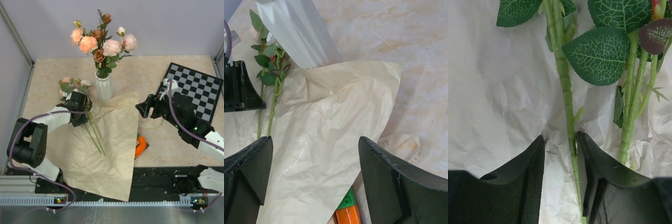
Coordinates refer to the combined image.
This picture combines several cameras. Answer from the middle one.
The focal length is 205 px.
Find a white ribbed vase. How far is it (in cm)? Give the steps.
Location: (296, 28)
Edge pixels: (277, 40), (321, 18)
Size in pixels = √((321 - 277)² + (40 - 18)²) = 49 px
True size ≈ 7.6 cm
Distance = focal length × true size / size in pixels = 205 × 7.6 / 49 = 31.8 cm
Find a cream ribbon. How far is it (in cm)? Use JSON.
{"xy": [402, 144], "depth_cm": 33.9}
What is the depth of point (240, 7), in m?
0.699
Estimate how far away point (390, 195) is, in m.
0.084
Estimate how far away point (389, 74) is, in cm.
31.3
